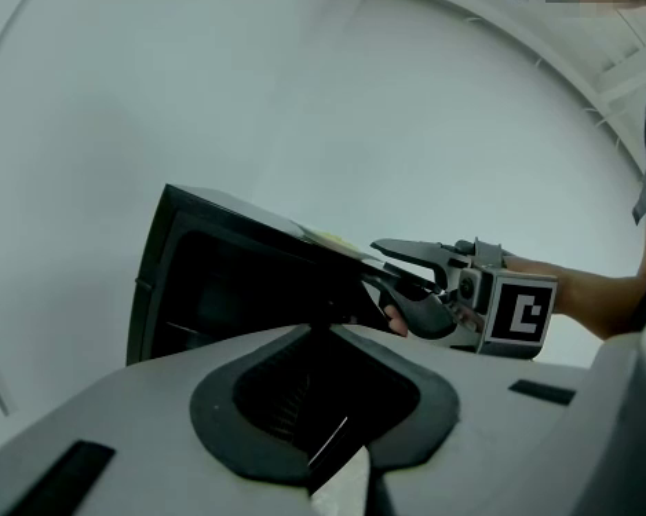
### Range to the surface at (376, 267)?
29.8 cm

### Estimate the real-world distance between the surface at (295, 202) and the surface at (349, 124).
45.6 cm

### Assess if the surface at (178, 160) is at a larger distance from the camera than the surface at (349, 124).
no

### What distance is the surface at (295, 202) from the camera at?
91.6 cm

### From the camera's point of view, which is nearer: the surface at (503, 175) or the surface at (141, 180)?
the surface at (141, 180)

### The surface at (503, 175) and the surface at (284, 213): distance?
114.4 cm

